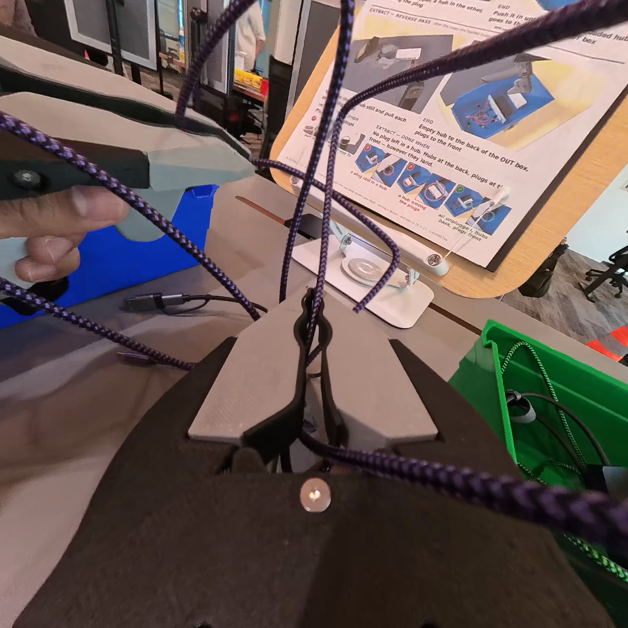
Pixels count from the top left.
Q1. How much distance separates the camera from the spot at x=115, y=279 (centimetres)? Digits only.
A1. 25.7

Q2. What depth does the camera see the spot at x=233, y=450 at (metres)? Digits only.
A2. 0.062

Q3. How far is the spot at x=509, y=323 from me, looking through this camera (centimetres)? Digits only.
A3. 46.8

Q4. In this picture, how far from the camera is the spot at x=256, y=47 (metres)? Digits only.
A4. 2.760

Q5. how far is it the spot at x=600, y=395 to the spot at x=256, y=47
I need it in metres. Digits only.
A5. 3.917

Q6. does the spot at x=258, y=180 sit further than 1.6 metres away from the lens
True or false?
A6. false

